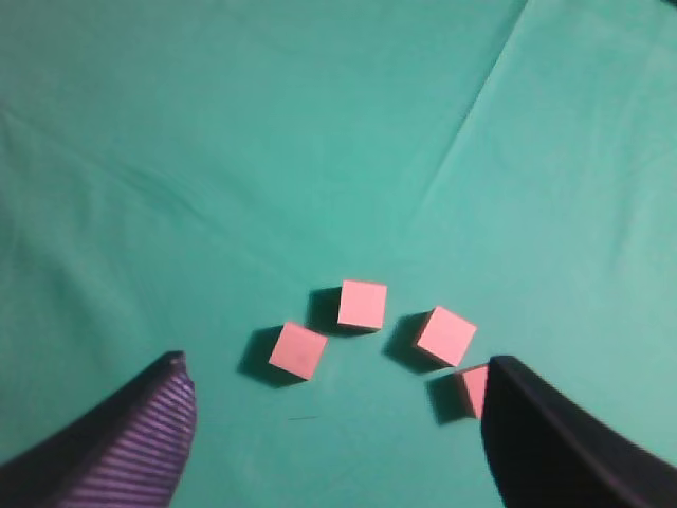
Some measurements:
Input: If I'm looking through this camera, how far away is the spot at pixel (405,364) in m? Digits only.
Output: 0.381
Input: If I'm looking through this camera, how far away is the spot at pixel (645,96) in m? Digits only.
Output: 0.447
Input: If I'm looking through this camera, how far away is the spot at pixel (40,159) in m? Digits only.
Output: 0.420
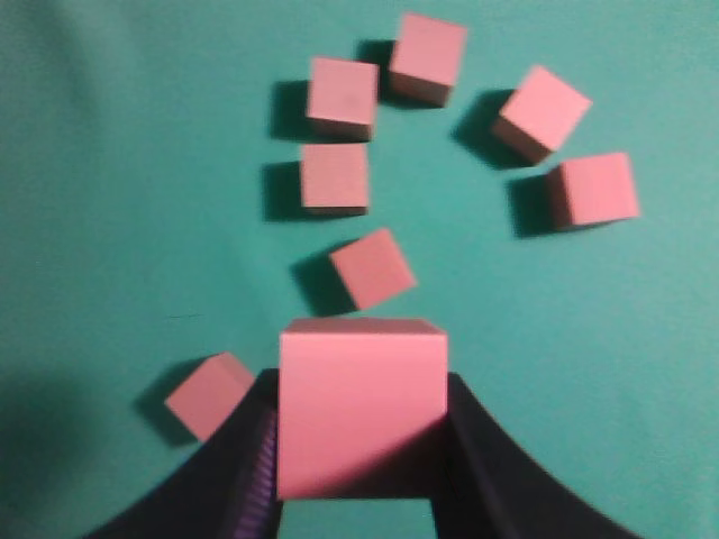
Input: If I'm looking through this camera, how far away is the spot at pixel (329,43) in m? Digits only.
Output: 0.298
Input: If I'm looking through this camera, how far away is the spot at pixel (167,112) in m? Digits only.
Output: 0.297
Input: If I'm looking through this camera, how far away is the spot at pixel (225,219) in m? Digits only.
Output: 0.291
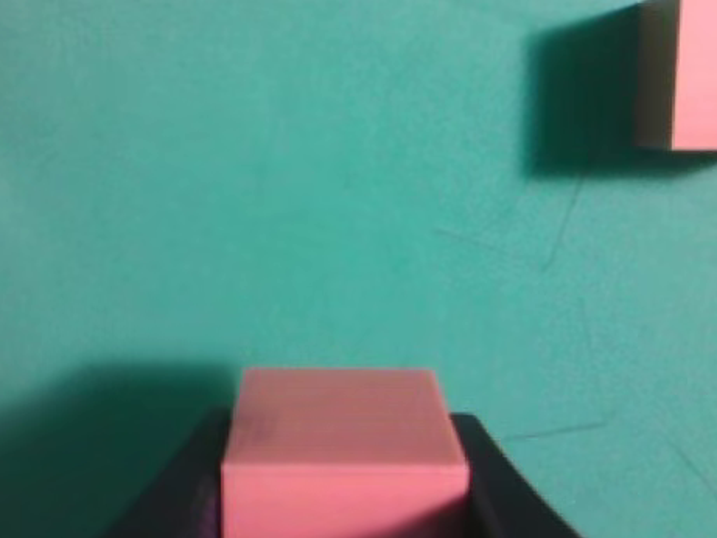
Input: If I'm looking through this camera, how far away is the spot at pixel (50,378) in m? Digits only.
Output: 0.192
Input: If I'm looking through this camera, how far away is the spot at pixel (383,529) in m? Digits only.
Output: 0.097
Input: If I'm looking through this camera, how far away is the spot at pixel (254,237) in m? Digits only.
Output: 0.181
